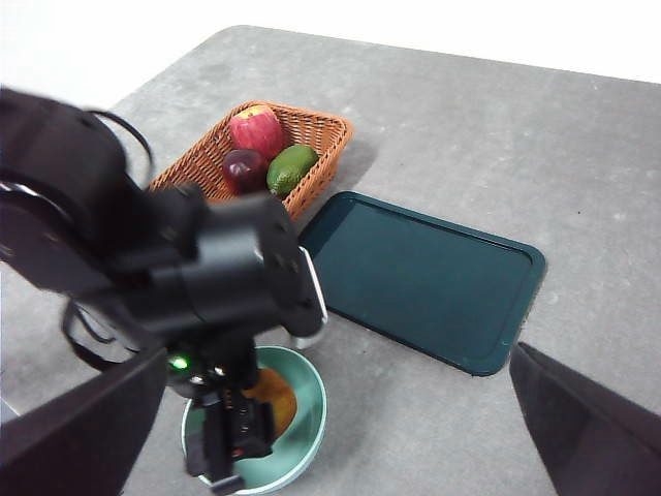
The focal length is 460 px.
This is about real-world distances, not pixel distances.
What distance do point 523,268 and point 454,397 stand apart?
0.160 m

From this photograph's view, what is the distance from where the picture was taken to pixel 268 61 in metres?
0.883

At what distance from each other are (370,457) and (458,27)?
2.199ft

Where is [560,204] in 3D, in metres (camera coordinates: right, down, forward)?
(0.257, -0.049, 0.544)

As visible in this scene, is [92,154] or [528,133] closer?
[92,154]

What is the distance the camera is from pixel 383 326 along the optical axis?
1.546 feet

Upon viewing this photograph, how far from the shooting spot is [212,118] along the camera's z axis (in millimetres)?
784

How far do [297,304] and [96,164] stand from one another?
124 mm

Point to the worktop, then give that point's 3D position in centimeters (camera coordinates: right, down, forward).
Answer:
[578,166], at (29.5, -9.8, 57.6)

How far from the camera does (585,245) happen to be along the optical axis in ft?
1.642

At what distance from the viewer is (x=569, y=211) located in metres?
0.534

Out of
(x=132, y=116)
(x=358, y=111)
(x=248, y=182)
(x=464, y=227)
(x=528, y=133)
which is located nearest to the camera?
(x=464, y=227)

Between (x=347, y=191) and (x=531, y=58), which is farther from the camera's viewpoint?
(x=531, y=58)

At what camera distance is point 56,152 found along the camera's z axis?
0.195 meters

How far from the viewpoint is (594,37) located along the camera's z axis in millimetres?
664

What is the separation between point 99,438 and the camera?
3.70 inches

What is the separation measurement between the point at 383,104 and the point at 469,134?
15.3 cm

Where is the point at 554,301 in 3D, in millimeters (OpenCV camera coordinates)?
(213, 54, 464)
